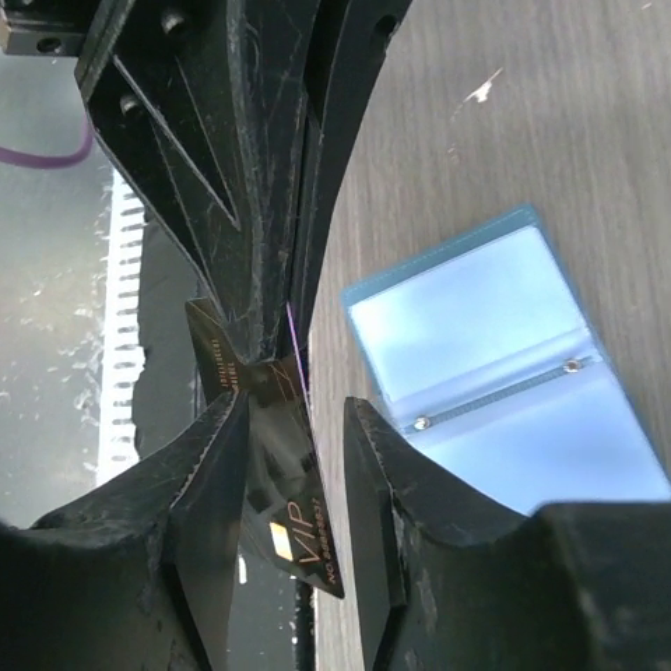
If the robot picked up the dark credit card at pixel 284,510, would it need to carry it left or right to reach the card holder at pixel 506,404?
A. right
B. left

A. right

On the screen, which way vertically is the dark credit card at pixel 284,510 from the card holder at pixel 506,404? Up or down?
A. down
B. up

A. down

